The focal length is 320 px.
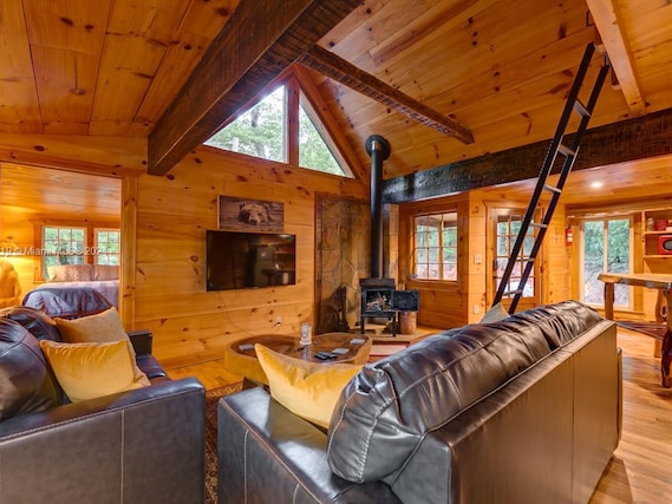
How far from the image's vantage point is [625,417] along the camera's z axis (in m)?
2.34

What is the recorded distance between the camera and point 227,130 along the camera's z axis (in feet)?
12.7

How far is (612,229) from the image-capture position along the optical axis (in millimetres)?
5559

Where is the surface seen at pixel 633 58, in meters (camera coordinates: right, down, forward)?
(2.09, -1.36, 2.27)

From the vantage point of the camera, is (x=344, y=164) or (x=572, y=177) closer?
(x=572, y=177)

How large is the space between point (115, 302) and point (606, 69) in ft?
19.2

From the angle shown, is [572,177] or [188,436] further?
[572,177]

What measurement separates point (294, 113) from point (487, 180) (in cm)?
264

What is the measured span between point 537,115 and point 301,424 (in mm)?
3494

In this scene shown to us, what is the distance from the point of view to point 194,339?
3.55 metres

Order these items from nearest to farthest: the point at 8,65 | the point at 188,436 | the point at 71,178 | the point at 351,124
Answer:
the point at 188,436, the point at 8,65, the point at 71,178, the point at 351,124

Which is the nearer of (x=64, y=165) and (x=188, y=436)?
(x=188, y=436)

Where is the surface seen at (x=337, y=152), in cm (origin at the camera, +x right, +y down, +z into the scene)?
(2, -150, 489)

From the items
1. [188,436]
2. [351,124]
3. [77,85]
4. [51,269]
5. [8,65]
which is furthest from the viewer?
[51,269]

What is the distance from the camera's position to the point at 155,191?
3.31 meters

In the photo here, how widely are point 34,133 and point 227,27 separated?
224 centimetres

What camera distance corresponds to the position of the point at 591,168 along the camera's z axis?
2.97 metres

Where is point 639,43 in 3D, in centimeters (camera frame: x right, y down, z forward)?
(206, -142, 220)

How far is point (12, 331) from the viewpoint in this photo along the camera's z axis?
1276 mm

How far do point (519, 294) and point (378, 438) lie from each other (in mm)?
2342

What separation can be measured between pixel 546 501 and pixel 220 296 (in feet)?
11.2

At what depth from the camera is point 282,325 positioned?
14.2ft

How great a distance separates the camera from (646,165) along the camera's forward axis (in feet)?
11.8
